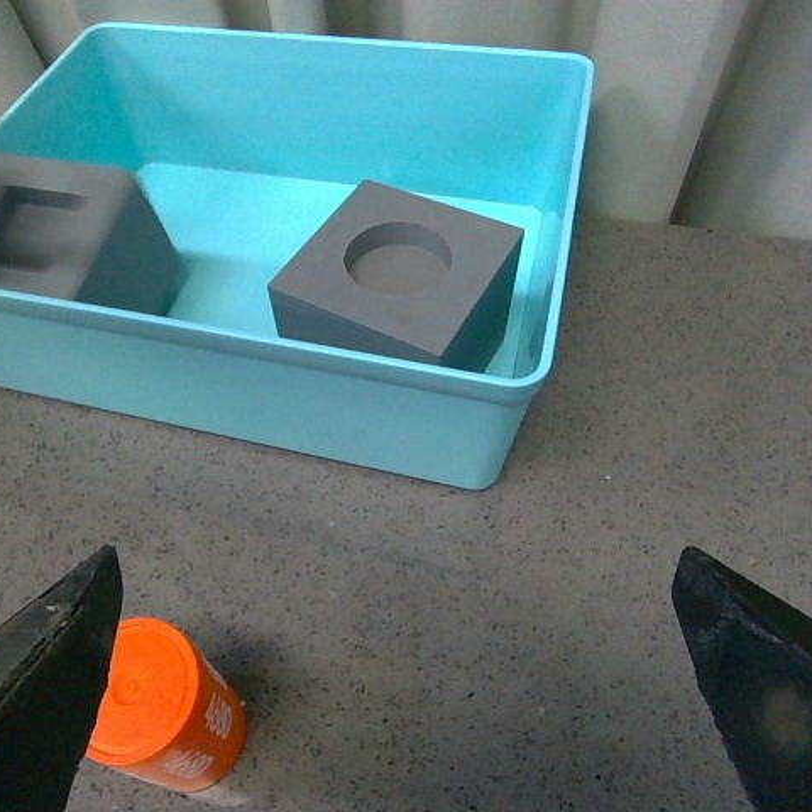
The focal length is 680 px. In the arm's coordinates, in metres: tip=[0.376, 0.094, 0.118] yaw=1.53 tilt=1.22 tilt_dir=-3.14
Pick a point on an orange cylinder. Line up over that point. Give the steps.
Orange cylinder: pixel (164, 728)
Going straight down, the gripper lands at: (405, 811)
Gap right in the image ≈ -0.071 m
Gap up in the image ≈ 0.010 m
Image right, in the arm's axes = (cos(yaw), sin(yaw)) = (cos(1.53), sin(1.53)) = (0.041, 0.999)
Image up, in the arm's axes = (-sin(yaw), cos(yaw)) = (-0.999, 0.041)
Move = gap right · image right + gap up · image up = -0.071 · (0.041, 0.999) + 0.010 · (-0.999, 0.041) = (-0.013, -0.071) m
New position = tip + move = (0.376, 0.094) + (-0.013, -0.071) = (0.363, 0.023) m
Length of the move = √((-0.013)² + (-0.071)²) = 0.072 m
Lined up before moving (within 0.02 m)? 0.072 ≥ 0.02, so no
